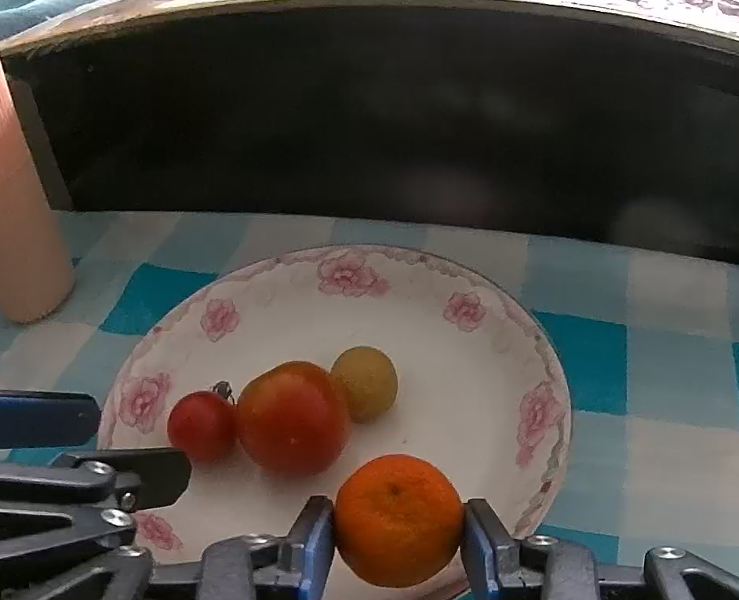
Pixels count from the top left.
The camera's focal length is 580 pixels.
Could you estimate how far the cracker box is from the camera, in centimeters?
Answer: I can't spot any cracker box.
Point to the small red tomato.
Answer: (x=202, y=427)
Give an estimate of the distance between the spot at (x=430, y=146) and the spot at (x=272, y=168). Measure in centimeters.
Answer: ~9.7 cm
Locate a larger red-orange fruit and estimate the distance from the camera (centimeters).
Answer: (x=293, y=416), 20.2 cm
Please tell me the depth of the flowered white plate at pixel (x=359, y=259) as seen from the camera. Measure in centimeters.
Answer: ~28.1 cm
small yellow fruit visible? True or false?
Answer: true
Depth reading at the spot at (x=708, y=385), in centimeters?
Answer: ~23.7 cm
